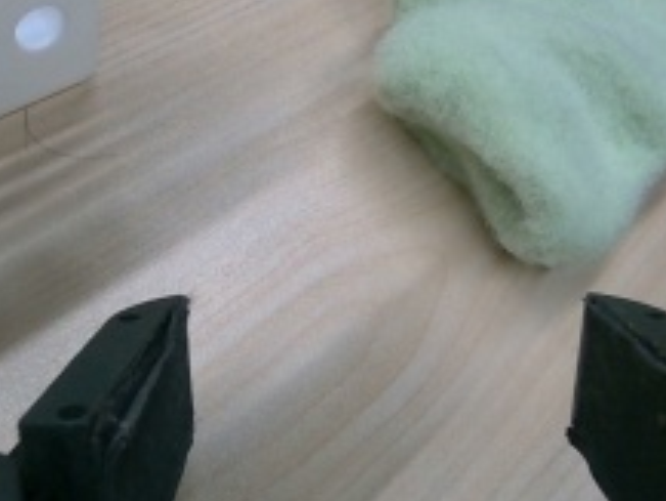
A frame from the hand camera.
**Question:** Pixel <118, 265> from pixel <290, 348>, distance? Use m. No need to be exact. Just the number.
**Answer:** 0.04

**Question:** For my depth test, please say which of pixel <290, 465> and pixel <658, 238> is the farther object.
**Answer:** pixel <658, 238>

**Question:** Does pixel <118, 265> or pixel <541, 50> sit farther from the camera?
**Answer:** pixel <541, 50>

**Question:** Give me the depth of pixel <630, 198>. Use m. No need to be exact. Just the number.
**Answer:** 0.15

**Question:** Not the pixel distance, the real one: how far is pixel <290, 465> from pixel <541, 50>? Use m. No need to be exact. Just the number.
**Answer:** 0.10

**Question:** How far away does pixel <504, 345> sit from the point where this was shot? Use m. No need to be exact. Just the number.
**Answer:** 0.14

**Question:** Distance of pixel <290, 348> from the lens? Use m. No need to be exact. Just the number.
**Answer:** 0.13

